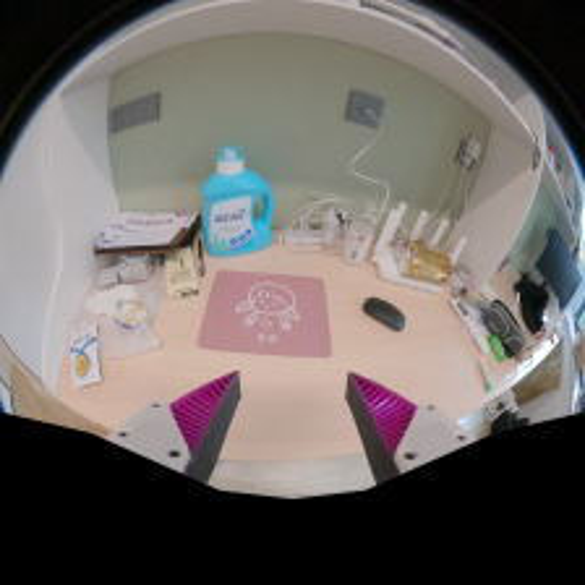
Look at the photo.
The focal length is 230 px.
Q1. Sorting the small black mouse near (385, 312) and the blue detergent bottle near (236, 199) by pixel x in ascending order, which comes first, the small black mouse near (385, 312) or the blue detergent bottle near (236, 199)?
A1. the blue detergent bottle

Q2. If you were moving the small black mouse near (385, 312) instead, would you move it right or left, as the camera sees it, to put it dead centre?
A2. left

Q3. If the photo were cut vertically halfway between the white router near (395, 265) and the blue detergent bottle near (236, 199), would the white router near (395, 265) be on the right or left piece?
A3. right

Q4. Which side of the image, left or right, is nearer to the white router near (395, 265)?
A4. right

